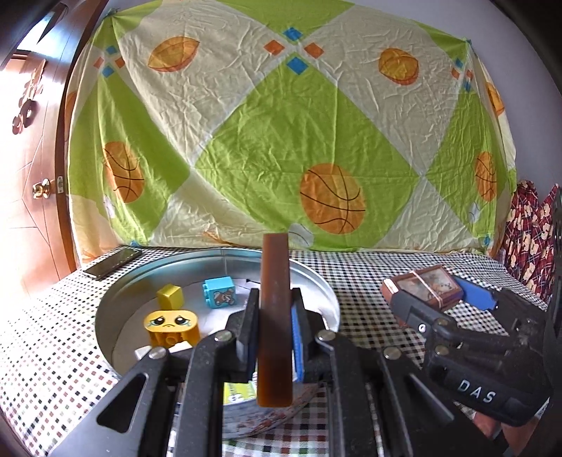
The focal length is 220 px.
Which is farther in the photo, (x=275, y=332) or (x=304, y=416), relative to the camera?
(x=304, y=416)

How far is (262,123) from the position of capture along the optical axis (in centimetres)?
39.5

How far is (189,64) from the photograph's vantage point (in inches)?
13.44

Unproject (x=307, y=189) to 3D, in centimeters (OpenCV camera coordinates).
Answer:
(7.0, -10.8, 44.4)

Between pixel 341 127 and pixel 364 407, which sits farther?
pixel 341 127

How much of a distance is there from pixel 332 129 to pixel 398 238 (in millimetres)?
315

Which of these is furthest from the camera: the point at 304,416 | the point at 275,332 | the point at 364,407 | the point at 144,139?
the point at 144,139

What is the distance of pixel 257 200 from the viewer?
0.46 metres

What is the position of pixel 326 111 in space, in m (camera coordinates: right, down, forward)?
(0.110, -0.272, 0.387)

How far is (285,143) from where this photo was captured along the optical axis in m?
0.41

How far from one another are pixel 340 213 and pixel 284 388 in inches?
16.85

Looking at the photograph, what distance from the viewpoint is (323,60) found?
346mm

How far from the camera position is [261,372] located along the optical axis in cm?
8.3

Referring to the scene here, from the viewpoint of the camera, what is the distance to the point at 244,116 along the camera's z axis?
39.0 centimetres

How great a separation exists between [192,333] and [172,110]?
0.45 m

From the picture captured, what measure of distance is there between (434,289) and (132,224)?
0.59m

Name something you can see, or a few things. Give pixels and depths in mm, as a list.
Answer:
- metal tray [141, 281]: 260 mm

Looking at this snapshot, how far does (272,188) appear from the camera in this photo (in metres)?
0.45
